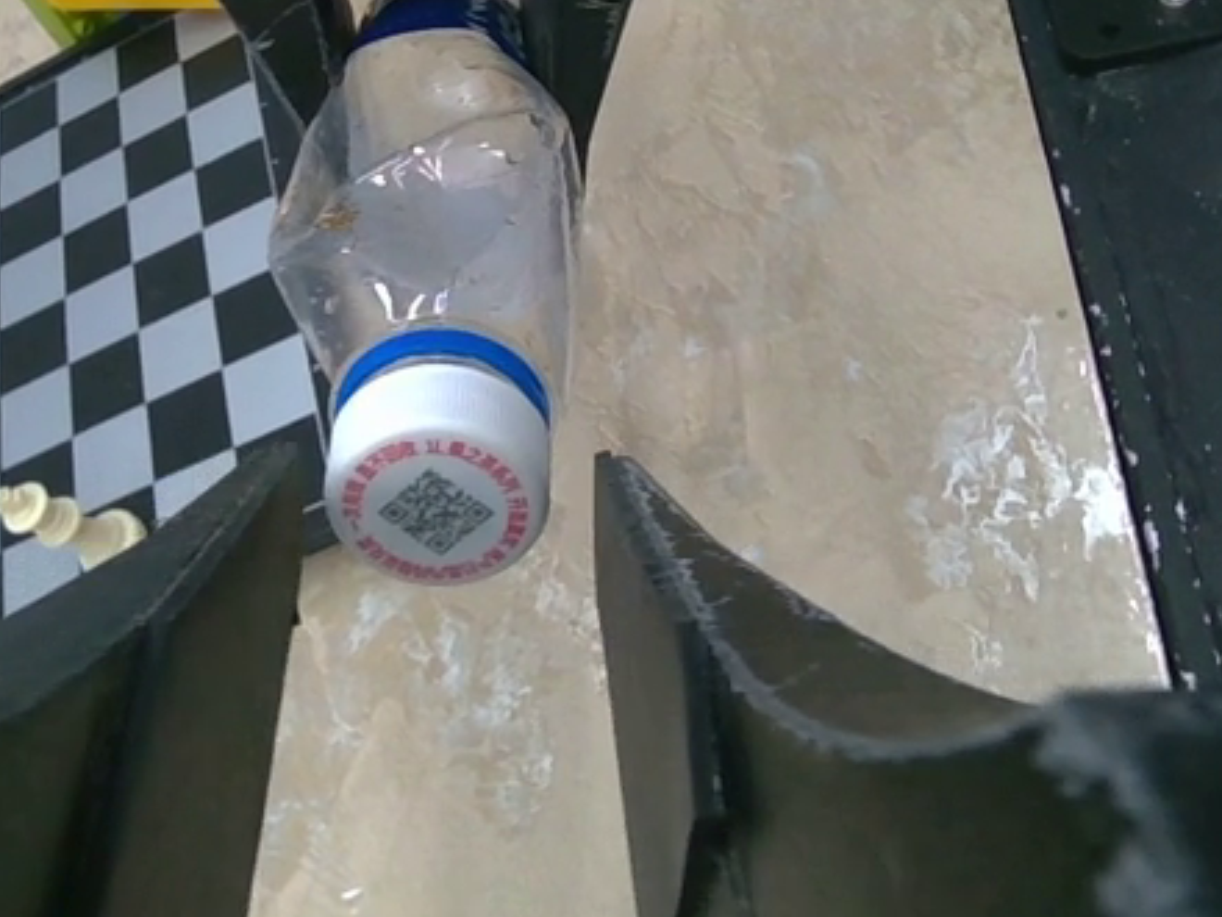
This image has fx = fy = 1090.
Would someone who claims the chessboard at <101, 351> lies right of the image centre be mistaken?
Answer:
yes
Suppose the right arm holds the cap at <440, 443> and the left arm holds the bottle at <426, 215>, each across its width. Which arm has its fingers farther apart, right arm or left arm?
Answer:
left arm
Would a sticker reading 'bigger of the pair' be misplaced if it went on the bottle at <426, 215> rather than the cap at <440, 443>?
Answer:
no
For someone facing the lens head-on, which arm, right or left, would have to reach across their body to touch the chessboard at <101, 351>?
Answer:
left
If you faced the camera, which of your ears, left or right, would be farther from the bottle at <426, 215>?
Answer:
left
